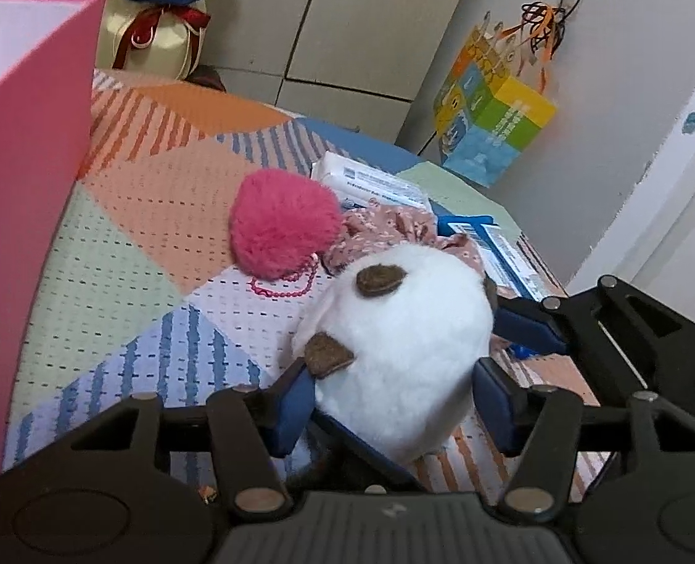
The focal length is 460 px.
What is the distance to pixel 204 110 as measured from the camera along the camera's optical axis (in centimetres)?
37.8

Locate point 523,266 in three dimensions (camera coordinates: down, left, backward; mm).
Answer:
(-11, -128, -319)

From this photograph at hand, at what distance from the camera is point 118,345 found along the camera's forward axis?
183 millimetres

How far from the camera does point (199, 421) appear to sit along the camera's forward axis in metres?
0.10

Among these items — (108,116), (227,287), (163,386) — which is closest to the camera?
(163,386)

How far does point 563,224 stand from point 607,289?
574 millimetres

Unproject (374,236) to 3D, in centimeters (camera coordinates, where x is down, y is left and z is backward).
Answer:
(-2.5, -1.5, -25.5)

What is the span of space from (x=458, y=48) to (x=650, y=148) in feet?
1.95

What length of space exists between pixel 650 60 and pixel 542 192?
0.960ft

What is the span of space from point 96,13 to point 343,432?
9.60 inches

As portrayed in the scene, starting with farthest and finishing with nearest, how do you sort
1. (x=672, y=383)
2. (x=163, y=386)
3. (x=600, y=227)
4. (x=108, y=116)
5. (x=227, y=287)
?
1. (x=600, y=227)
2. (x=108, y=116)
3. (x=227, y=287)
4. (x=163, y=386)
5. (x=672, y=383)

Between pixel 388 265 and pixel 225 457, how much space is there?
0.10 meters

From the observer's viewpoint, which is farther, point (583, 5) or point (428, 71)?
point (428, 71)

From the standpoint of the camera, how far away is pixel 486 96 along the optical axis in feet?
2.18

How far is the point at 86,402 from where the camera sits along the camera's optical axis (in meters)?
0.16

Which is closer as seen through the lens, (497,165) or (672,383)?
(672,383)

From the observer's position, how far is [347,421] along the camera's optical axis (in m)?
0.14

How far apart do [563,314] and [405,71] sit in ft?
3.30

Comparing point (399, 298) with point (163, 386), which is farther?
point (163, 386)

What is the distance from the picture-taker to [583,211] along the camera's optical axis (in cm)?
63.9

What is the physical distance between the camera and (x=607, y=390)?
0.438 feet

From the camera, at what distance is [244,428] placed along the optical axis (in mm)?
88

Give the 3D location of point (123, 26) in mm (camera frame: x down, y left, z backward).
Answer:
(-382, 354, -566)
